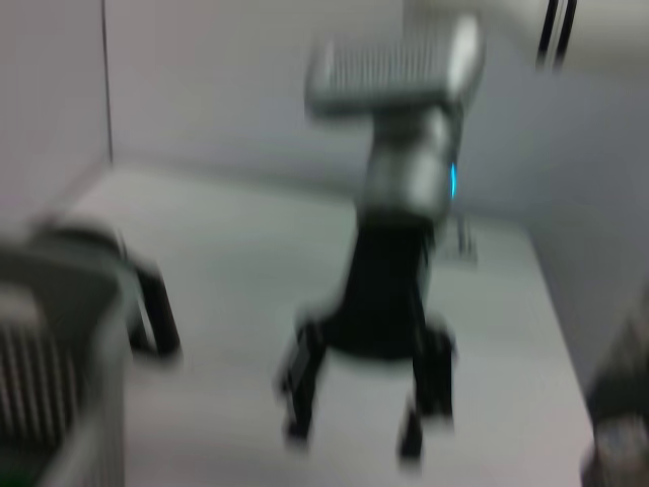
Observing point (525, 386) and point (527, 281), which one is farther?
point (527, 281)

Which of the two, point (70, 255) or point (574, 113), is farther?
point (574, 113)

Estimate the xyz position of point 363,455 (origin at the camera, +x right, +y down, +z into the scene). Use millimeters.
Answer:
(36, 165, 492)

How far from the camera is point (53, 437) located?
1.396ft

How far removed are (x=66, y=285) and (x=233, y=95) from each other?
509 millimetres

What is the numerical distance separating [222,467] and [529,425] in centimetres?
26.9

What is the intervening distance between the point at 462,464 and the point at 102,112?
63.2 cm

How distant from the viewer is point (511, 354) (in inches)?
24.73

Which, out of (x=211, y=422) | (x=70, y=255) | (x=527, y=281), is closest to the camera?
(x=70, y=255)

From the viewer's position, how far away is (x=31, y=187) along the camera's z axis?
0.703 metres

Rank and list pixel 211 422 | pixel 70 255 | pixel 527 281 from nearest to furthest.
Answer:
pixel 70 255 → pixel 211 422 → pixel 527 281

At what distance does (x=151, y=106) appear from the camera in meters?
0.827

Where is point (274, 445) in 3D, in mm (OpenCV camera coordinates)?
(-34, 156, 488)

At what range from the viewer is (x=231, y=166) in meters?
0.868

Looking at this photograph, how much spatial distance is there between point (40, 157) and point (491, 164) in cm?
56.3

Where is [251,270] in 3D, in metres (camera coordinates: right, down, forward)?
(-0.075, 0.026, 0.697)

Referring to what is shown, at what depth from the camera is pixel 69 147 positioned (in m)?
0.769

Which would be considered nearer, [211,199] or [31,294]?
[31,294]

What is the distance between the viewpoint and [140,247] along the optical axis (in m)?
0.711

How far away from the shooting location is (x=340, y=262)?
28.83 inches

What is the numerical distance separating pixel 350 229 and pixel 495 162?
21.8 centimetres

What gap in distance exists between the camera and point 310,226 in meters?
0.799

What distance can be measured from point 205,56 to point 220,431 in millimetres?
490
